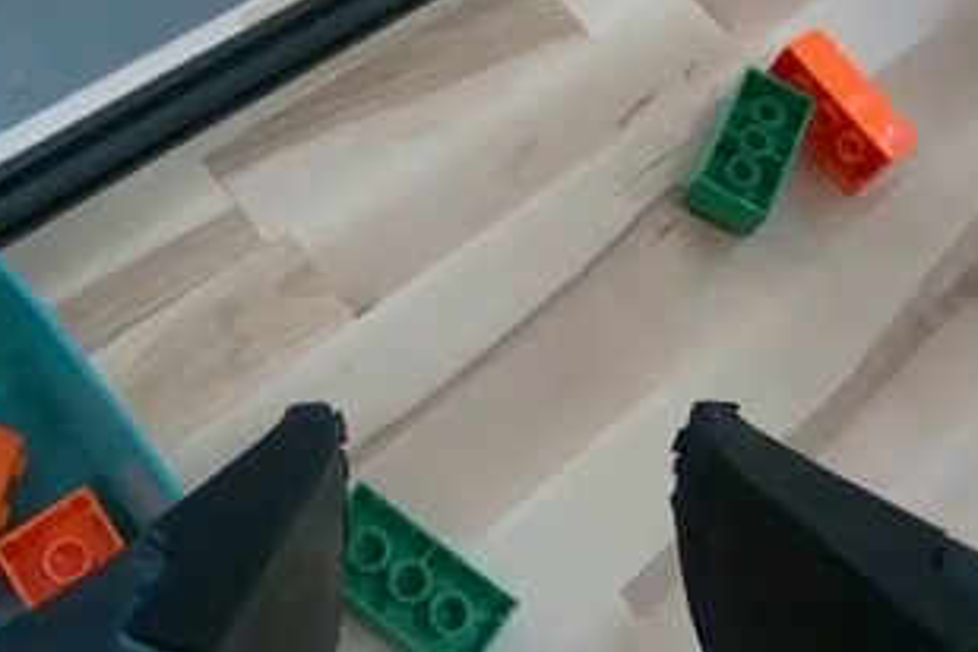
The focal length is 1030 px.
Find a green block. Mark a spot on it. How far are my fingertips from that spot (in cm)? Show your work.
Where the fingertips would meet: pixel (515, 448), depth ~ 11.0 cm
Green block: pixel (422, 596), depth ~ 31.8 cm
Ahead = object depth - fingertip depth = 31.8 - 11.0 = 20.8 cm
Right of the fingertips ~ -0.9 cm
Down from the fingertips ~ 8.2 cm
Distance = sqrt(ahead**2 + right**2 + down**2) = sqrt(20.8**2 + (-0.9)**2 + 8.2**2) = 22.4 cm
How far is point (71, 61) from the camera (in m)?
1.353
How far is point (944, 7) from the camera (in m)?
0.484
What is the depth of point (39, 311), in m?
0.277
